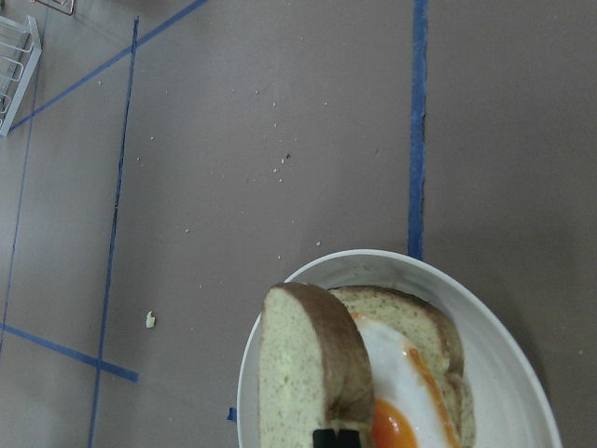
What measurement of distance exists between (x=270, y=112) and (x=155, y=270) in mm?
212

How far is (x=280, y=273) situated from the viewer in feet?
1.085

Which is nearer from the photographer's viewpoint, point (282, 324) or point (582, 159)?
point (282, 324)

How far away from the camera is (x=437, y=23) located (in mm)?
267

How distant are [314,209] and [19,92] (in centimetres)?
86.6

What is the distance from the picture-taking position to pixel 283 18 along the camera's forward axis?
366mm

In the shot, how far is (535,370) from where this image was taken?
0.680ft

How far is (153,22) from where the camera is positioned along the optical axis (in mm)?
529

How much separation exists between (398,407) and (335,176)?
6.13 inches

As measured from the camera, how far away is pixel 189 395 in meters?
0.386

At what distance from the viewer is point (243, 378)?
0.309 m

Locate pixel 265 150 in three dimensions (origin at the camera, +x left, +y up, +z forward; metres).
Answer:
(0.029, 0.060, 0.359)

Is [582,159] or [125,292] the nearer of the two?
[582,159]

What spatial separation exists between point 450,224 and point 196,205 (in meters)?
0.254

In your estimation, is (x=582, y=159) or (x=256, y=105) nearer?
(x=582, y=159)

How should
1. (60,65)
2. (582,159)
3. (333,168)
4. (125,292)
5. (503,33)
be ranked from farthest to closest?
(60,65) > (125,292) > (333,168) > (503,33) > (582,159)

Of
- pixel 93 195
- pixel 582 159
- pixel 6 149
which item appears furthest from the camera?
pixel 6 149

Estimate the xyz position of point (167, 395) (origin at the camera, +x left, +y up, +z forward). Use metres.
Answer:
(0.126, -0.164, 0.410)

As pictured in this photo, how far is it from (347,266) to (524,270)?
9.4 centimetres

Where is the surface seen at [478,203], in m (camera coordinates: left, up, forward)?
(-0.098, 0.010, 0.236)

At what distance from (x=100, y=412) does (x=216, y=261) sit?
26.3 cm

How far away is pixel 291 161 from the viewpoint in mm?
338

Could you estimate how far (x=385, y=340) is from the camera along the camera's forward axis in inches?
8.87
